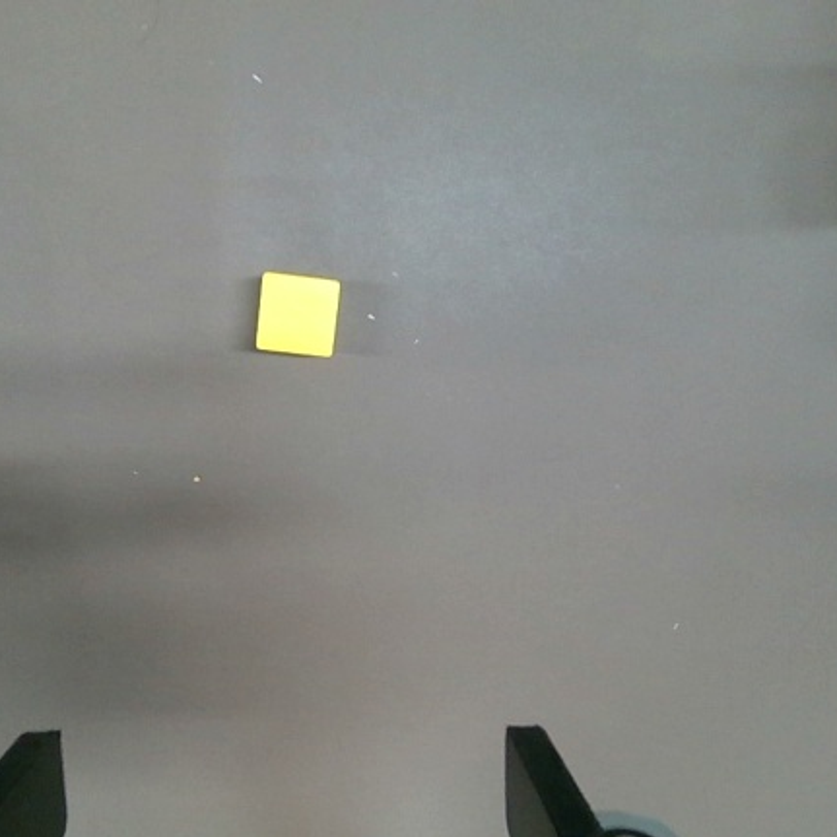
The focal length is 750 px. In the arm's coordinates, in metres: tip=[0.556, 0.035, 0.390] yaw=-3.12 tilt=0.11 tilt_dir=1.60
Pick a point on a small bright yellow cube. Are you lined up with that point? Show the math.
Small bright yellow cube: at (298, 315)
Where the gripper would land: (313, 428)
Gap right in the picture ≈ -0.008 m
Gap up in the picture ≈ 0.082 m
Picture right, in the arm's axes = (cos(yaw), sin(yaw)) = (cos(-3.12), sin(-3.12)) = (-1.000, -0.022)
Picture up, in the arm's axes = (-sin(yaw), cos(yaw)) = (0.022, -1.000)
Move = gap right · picture right + gap up · picture up = -0.008 · (-1.000, -0.022) + 0.082 · (0.022, -1.000) = (0.010, -0.082) m
Target = tip + move = (0.556, 0.035) + (0.010, -0.082) = (0.566, -0.047) m
Length of the move = √(0.010² + (-0.082)²) = 0.083 m
Lined up (within 0.02 m)? 0.083 ≥ 0.02, so no
